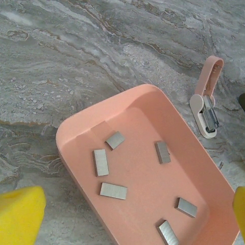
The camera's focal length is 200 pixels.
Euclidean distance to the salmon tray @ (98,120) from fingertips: 144 millimeters
